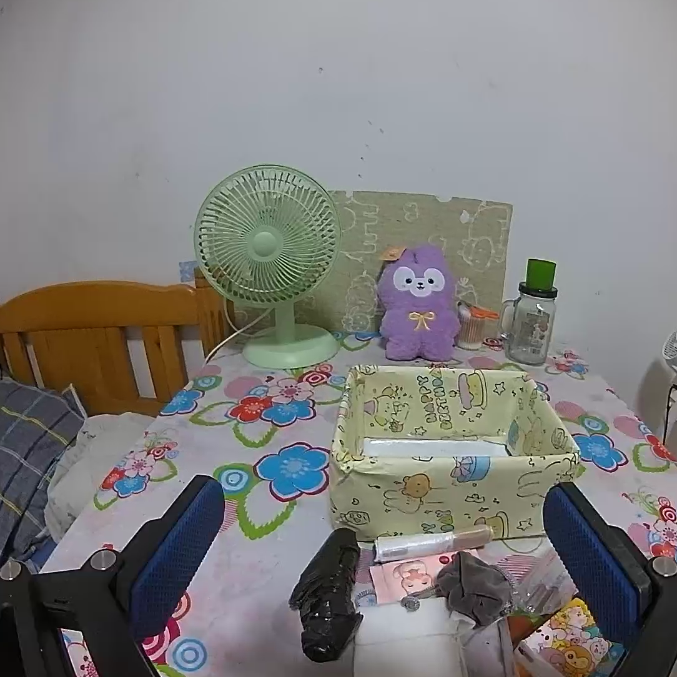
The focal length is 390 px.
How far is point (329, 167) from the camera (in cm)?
65.4
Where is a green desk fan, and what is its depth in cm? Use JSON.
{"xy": [269, 258], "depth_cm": 50.4}
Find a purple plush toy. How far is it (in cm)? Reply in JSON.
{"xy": [416, 306], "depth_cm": 64.9}
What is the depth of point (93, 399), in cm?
81.9
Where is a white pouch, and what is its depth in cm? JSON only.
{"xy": [410, 657], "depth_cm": 19.1}
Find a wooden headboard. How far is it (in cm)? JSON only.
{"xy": [90, 339], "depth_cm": 75.0}
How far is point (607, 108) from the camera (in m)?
0.579
